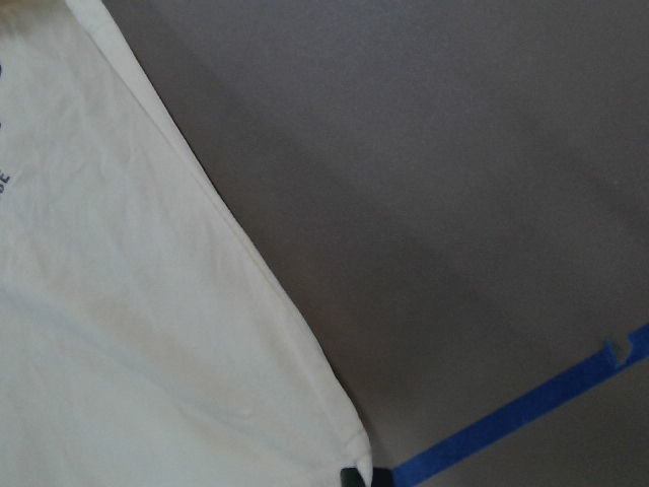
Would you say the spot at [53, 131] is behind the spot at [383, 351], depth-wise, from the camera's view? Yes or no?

Yes.

